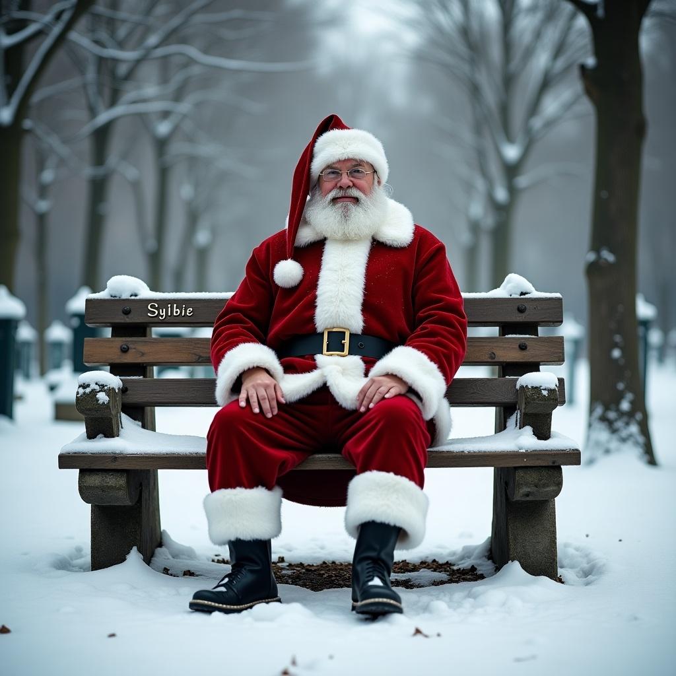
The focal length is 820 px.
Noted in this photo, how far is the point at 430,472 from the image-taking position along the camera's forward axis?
6594mm

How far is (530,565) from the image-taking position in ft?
11.1

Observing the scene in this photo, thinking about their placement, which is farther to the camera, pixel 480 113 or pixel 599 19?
pixel 480 113

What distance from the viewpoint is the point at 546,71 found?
1311 cm

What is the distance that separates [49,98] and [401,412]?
17188 millimetres

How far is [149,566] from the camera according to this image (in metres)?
3.56

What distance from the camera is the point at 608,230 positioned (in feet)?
21.0

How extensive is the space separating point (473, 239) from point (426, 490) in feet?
53.6

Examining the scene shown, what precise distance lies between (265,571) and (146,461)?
25.0 inches

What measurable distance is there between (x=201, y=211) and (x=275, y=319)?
18622 mm

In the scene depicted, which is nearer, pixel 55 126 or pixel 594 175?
pixel 594 175

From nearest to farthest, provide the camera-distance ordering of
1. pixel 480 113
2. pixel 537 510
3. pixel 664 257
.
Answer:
pixel 537 510, pixel 480 113, pixel 664 257

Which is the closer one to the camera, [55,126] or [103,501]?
[103,501]

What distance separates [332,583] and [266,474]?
79 centimetres

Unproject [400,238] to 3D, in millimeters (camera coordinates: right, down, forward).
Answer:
(268, -427, 3531)

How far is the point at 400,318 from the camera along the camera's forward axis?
3.42 metres

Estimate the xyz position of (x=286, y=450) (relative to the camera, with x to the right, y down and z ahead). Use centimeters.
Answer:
(-19, 42, 305)

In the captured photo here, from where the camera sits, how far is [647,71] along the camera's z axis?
992 inches

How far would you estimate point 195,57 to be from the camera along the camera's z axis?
10.3 meters

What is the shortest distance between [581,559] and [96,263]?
10.9m

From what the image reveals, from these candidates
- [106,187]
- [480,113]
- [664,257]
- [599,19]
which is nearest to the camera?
[599,19]

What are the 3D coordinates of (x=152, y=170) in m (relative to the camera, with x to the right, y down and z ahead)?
(-6.58, -5.94, 29.19)

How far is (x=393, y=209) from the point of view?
371cm
